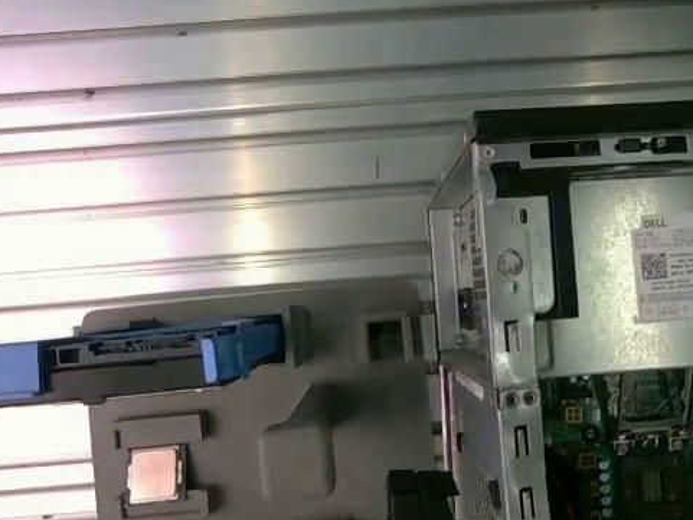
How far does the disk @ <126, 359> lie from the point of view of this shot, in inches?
approx. 8.9 in
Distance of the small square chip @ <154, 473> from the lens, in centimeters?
approx. 35.8 cm
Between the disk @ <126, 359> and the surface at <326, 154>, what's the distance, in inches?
approx. 8.2 in
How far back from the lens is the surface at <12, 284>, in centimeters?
approx. 39.0 cm
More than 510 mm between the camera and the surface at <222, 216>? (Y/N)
N
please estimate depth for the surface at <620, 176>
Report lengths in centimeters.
approx. 21.7 cm
